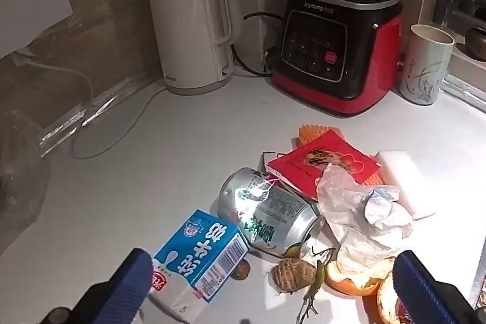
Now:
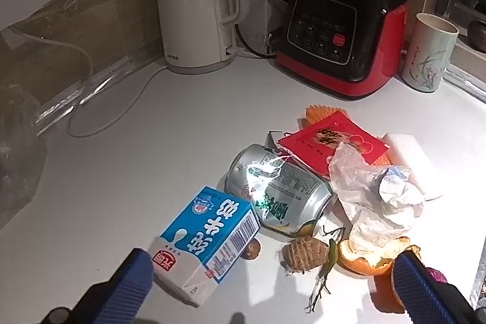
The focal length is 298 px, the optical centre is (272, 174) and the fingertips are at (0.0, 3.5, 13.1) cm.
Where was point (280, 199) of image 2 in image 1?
[267, 221]
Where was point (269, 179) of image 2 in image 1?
[257, 202]
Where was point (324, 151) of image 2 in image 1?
[313, 173]
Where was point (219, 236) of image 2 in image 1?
[207, 258]
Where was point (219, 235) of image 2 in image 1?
[207, 258]
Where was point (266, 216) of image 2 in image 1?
[254, 239]
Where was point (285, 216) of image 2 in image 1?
[272, 239]
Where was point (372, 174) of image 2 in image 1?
[359, 195]
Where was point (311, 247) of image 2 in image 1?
[297, 268]
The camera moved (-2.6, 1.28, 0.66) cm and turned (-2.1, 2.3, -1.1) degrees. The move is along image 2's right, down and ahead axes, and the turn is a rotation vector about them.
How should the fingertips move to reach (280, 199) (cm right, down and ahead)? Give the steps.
Match in image 1: (267, 221)
Lens distortion: small
Without the rotation = (267, 221) rotated by (2.1, -2.3, 1.1) degrees = (254, 210)
Shift in x = 254 - 280 = -26 px
Pixels from centre = 254 - 272 = -18 px
Depth = (focal length · move right - pixels from centre · move ahead) / shift = (298 · (-2.6) - (-18) · 0.66) / (-26) = (-774.8 - (-11.88)) / (-26) = -762.92 / (-26) = 29.3 cm
Right of the camera = (x - centre x) · depth / focal length = (280 - 272) · 29.3 / 298 = 0.8 cm
Down from the camera = (y - centre y) · depth / focal length = (199 - 174) · 29.3 / 298 = 2.5 cm
From the fingertips = (right, down, depth) - fingertips = (0.8, 2.5, 29.3) - (0.0, 3.5, 13.1) = (0.8, -1.0, 16.2) cm
Would the fingertips close on that exact spot? no
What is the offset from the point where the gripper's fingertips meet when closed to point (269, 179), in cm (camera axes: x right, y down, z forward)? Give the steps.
Match in image 1: (257, 202)
Lens distortion: small
Without the rotation = (257, 202) rotated by (2.1, -2.3, 1.1) degrees = (245, 191)
Shift in x = 245 - 269 = -24 px
Pixels from centre = 245 - 272 = -27 px
Depth = (focal length · move right - pixels from centre · move ahead) / shift = (298 · (-2.6) - (-27) · 0.66) / (-24) = (-774.8 - (-17.82)) / (-24) = -756.98 / (-24) = 31.5 cm
Right of the camera = (x - centre x) · depth / focal length = (269 - 272) · 31.5 / 298 = -0.3 cm
Down from the camera = (y - centre y) · depth / focal length = (179 - 174) · 31.5 / 298 = 0.5 cm
From the fingertips = (right, down, depth) - fingertips = (-0.3, 0.5, 31.5) - (0.0, 3.5, 13.1) = (-0.3, -3.0, 18.4) cm
Would the fingertips close on that exact spot? no
